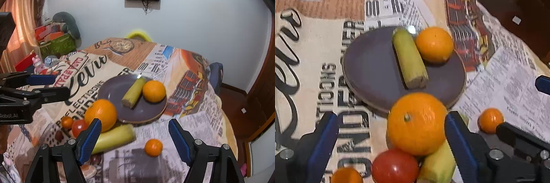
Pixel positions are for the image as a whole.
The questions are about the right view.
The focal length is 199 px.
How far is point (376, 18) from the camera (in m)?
0.407
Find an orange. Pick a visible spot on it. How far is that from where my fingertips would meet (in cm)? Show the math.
Where the fingertips would meet: at (392, 115), depth ≈ 13.1 cm
Orange: at (434, 44), depth ≈ 30.6 cm
Forward = object depth - fingertip depth = 30.6 - 13.1 = 17.5 cm
Right of the fingertips ≈ 6.6 cm
Down from the fingertips ≈ -6.5 cm
Distance = √(forward² + right² + down²) = √(17.5² + 6.6² + (-6.5)²) = 19.8 cm
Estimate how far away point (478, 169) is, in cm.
6.7
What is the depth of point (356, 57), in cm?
31.0
